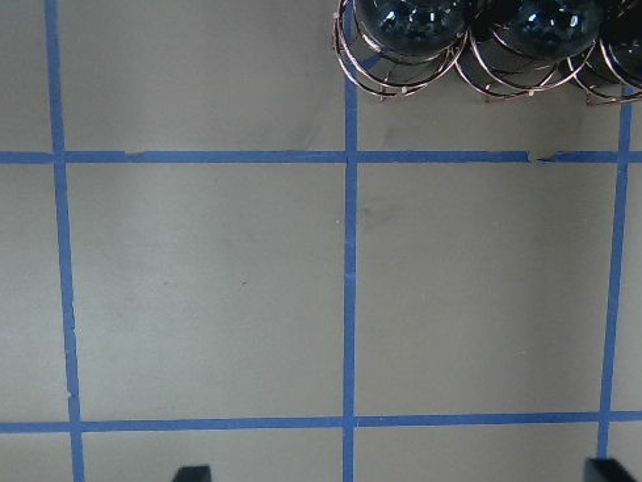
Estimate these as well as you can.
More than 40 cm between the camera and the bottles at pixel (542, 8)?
nope

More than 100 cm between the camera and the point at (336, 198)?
nope

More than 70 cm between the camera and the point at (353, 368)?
nope

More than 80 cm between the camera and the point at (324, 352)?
nope

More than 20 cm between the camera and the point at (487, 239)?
yep

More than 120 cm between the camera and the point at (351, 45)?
nope

